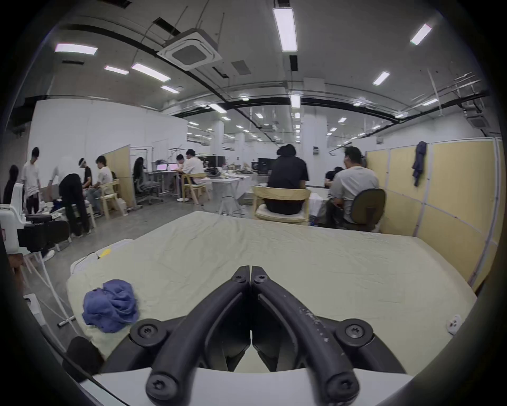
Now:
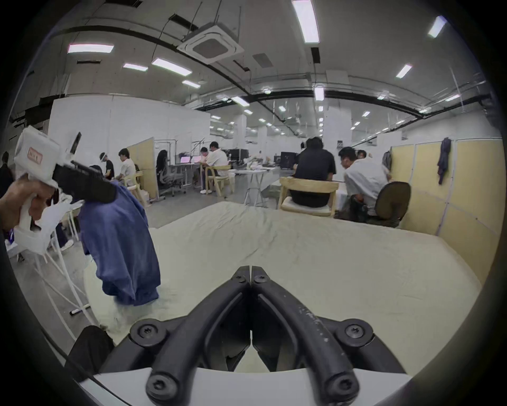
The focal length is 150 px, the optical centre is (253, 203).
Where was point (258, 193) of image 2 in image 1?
[234, 201]
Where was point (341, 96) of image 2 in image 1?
[317, 103]
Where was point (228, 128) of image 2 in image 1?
[205, 134]
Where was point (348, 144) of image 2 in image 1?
[324, 150]
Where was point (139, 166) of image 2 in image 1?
[116, 174]
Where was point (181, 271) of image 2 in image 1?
[156, 283]
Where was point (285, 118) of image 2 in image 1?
[261, 125]
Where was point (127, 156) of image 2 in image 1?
[104, 164]
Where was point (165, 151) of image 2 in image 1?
[141, 159]
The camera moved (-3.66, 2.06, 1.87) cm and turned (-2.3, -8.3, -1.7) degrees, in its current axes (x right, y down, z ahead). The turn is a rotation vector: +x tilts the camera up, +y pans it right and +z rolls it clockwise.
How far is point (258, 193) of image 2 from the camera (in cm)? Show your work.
Same point in image 1: (234, 201)
Lens distortion: small
With the camera's turn undone = (234, 201) rotated by (2.3, 8.3, 1.7) degrees = (256, 195)
Disparity in x = 256 - 258 = -2 px, too small to triangulate
Depth by eye: about 206.7 cm
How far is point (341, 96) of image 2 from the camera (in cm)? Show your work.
Same point in image 1: (317, 103)
Lens distortion: too large to triangulate
Depth by eye: about 411.3 cm
